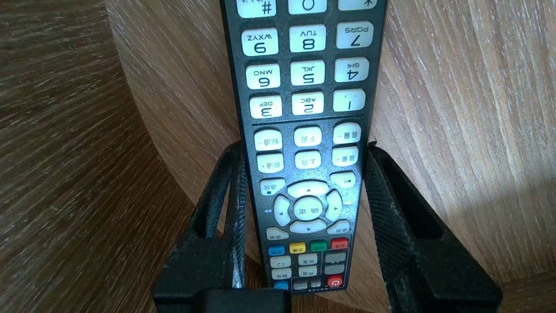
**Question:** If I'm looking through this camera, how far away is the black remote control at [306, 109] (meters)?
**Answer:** 0.091 meters.

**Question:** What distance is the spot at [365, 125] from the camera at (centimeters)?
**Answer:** 9.4 centimeters.

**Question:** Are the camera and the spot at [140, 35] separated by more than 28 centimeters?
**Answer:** No.

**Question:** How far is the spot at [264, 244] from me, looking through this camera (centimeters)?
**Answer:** 11.6 centimeters.

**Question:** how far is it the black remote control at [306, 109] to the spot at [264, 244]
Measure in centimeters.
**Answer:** 5.9 centimeters.

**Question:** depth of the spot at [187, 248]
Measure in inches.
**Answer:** 2.6 inches.

